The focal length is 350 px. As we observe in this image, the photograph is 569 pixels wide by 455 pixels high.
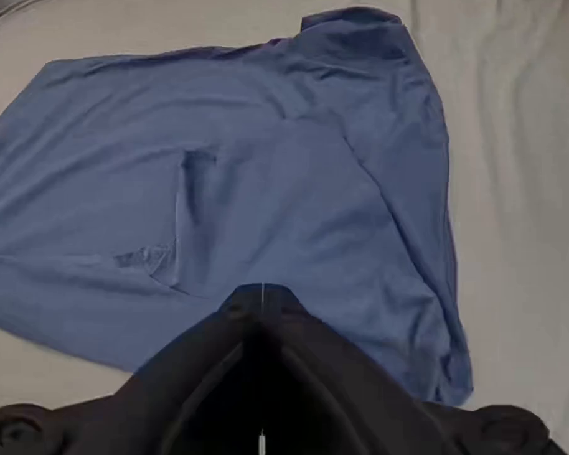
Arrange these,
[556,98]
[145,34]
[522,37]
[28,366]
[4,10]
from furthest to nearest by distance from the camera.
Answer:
[4,10] → [145,34] → [522,37] → [556,98] → [28,366]

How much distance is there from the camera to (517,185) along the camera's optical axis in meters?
0.306

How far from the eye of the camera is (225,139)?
0.373m

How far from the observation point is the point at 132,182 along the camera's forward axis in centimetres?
35.5

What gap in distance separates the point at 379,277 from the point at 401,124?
175 millimetres

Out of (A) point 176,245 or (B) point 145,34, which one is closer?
(A) point 176,245

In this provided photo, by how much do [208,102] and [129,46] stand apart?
10.68 inches

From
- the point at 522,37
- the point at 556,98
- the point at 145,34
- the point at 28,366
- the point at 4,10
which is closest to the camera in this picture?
the point at 28,366

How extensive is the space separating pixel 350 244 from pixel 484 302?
124mm

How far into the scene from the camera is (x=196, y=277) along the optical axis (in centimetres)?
29.0

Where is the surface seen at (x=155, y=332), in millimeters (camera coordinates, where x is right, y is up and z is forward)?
(-100, -88, 268)

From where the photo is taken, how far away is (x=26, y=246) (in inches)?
12.53

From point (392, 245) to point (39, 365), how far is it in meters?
0.328

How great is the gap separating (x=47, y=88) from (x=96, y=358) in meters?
0.480

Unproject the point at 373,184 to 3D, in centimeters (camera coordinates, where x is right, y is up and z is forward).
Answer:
(8.3, 3.8, 32.1)

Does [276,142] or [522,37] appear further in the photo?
[522,37]

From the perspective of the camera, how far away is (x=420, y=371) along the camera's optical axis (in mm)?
234

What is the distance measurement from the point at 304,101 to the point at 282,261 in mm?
201

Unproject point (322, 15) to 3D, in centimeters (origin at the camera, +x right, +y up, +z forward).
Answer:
(5.5, 28.2, 41.6)

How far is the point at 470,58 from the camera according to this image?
1.345 ft

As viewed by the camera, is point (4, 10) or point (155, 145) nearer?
point (155, 145)

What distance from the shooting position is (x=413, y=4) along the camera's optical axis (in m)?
0.504

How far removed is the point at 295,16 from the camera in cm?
51.5
